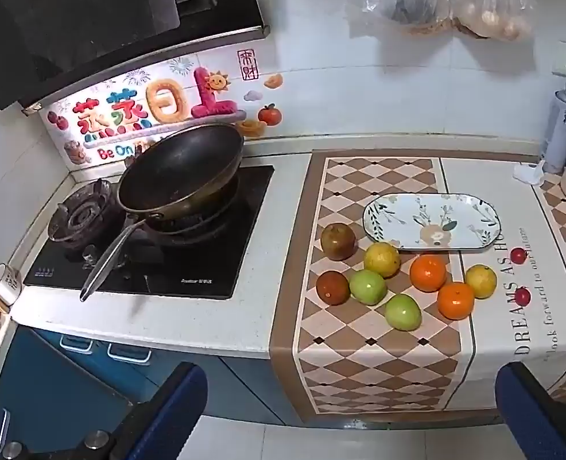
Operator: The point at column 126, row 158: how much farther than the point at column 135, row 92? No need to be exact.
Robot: about 16 centimeters
